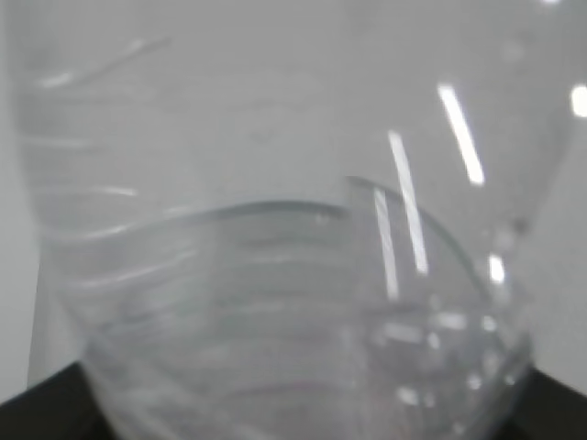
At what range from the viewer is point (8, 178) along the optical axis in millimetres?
420

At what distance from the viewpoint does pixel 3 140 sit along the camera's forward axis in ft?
1.369

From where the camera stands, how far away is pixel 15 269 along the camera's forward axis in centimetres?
41.9

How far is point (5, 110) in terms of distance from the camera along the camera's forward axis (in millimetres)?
420

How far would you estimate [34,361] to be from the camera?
0.429 meters

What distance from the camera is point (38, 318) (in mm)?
439
